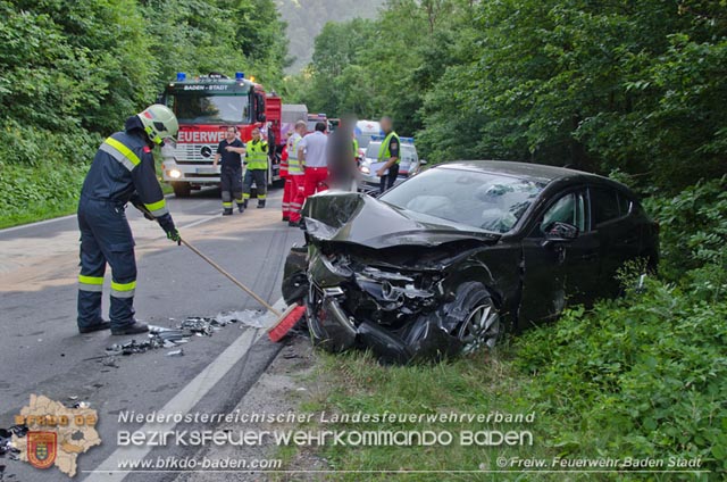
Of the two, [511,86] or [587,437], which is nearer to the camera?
[587,437]

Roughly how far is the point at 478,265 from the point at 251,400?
1855 millimetres

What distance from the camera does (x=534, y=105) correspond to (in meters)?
10.2

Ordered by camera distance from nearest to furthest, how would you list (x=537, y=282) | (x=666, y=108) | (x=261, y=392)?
(x=261, y=392) < (x=537, y=282) < (x=666, y=108)

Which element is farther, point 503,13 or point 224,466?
point 503,13

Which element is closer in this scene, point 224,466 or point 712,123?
point 224,466

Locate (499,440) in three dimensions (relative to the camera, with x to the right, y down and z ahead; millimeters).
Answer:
(744, 1092, 3545)

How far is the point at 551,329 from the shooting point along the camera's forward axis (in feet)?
16.9

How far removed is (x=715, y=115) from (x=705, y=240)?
5.36ft

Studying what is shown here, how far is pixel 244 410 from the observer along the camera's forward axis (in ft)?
13.3

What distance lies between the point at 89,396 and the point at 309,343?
1.76 meters

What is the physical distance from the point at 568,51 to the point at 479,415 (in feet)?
22.8

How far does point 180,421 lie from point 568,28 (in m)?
7.21

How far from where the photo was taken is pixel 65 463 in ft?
11.1

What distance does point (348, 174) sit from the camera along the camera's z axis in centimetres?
1187

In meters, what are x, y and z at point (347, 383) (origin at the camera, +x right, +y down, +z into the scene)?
(-0.11, 0.96, 4.37)

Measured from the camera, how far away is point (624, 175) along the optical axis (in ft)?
28.3

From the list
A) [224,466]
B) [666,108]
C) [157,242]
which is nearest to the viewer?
[224,466]

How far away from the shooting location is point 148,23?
966 inches

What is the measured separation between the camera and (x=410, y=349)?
4422 millimetres

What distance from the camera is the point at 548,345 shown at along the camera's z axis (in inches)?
191

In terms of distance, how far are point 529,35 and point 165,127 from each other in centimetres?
690

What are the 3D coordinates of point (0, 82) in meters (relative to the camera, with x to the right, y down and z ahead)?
(-8.33, -3.64, 14.85)
